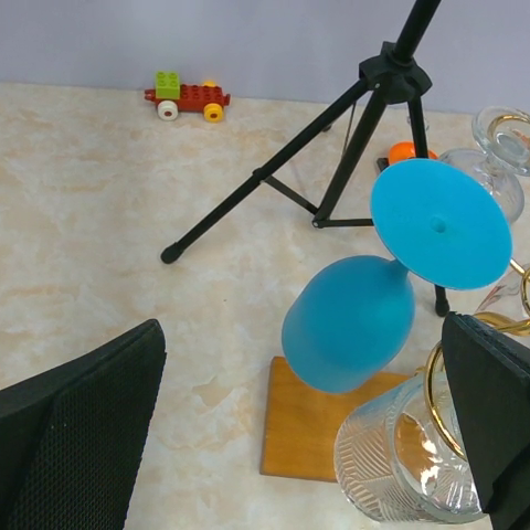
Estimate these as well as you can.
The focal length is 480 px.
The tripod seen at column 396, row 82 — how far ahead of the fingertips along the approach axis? About 30.9 centimeters, forward only.
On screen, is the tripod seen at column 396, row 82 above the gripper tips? Yes.
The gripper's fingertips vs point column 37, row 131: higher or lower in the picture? In the picture, the gripper's fingertips appear lower than point column 37, row 131.
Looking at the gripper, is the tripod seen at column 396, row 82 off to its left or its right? Right for the tripod seen at column 396, row 82.
